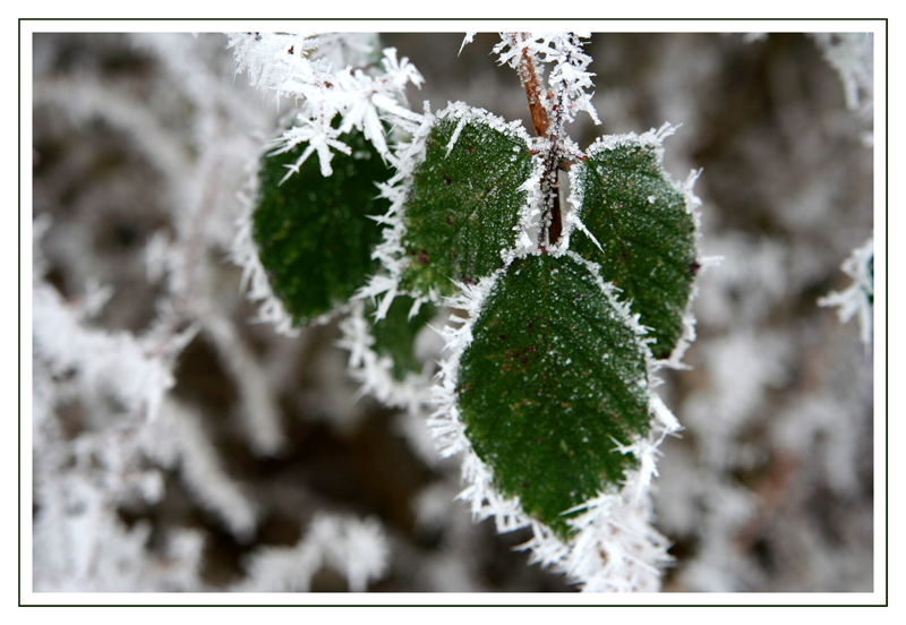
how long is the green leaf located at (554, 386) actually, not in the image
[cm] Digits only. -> 5.3
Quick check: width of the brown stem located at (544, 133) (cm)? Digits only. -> 0.3
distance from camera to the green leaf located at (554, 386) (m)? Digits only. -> 0.147
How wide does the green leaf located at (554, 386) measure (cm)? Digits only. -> 3.6
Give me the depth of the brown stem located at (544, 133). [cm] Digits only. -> 15.0
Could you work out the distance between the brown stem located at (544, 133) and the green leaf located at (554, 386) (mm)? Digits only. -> 49
